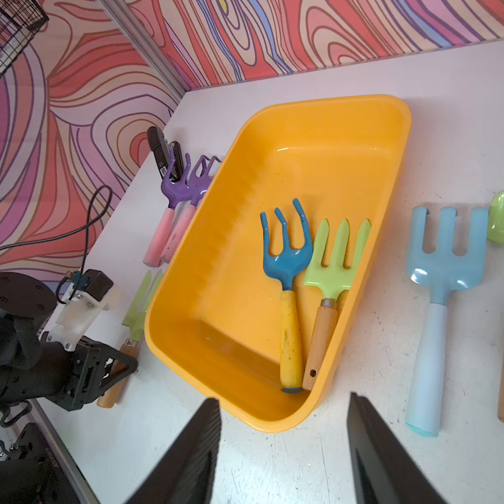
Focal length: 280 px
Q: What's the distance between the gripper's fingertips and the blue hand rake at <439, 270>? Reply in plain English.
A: Roughly 22.5 centimeters.
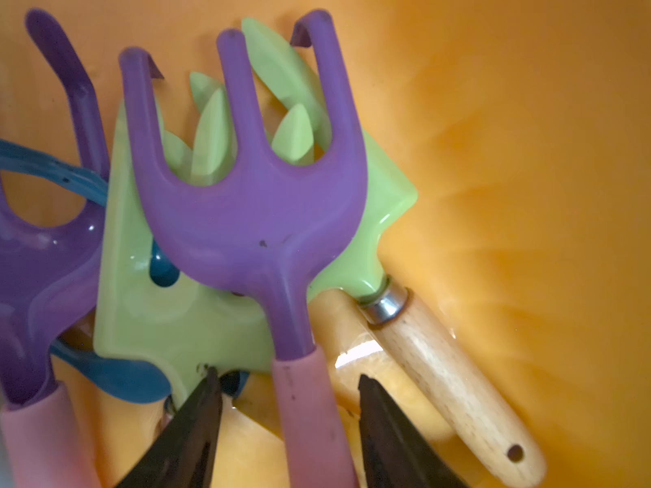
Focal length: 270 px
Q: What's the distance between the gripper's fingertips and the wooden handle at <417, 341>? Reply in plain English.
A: Roughly 5.0 centimeters.
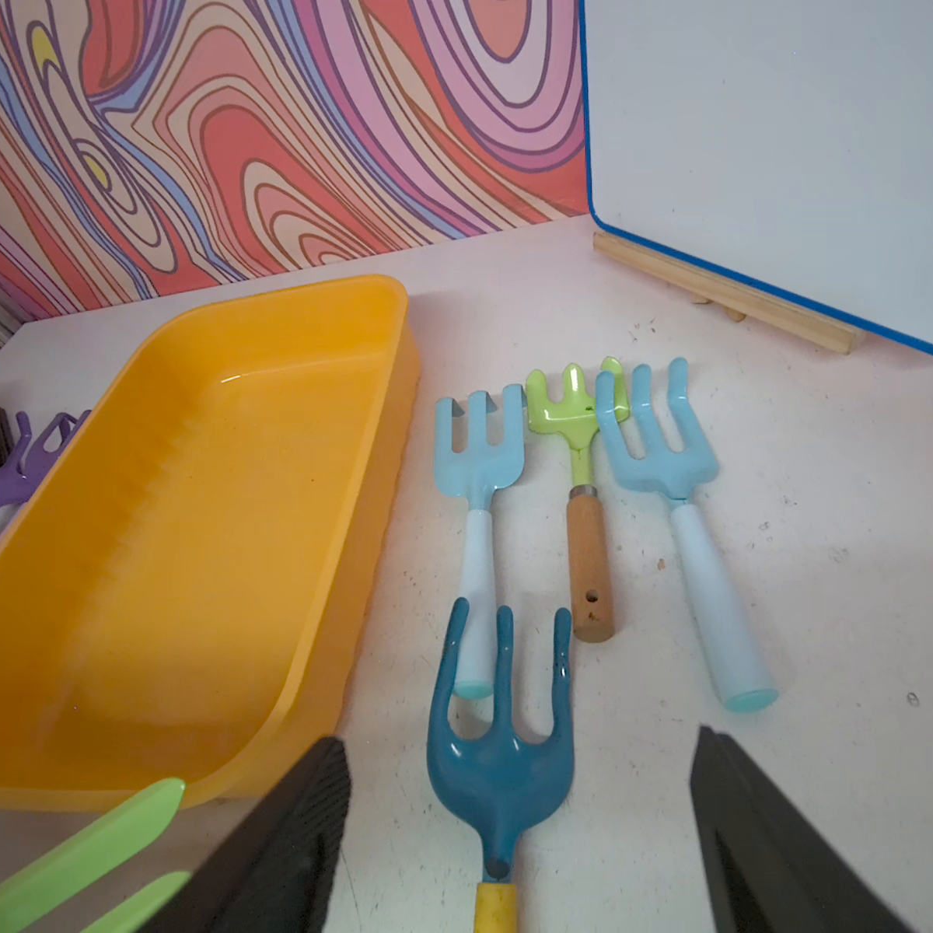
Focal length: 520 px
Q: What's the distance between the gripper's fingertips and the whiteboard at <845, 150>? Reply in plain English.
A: Roughly 32.3 centimeters.
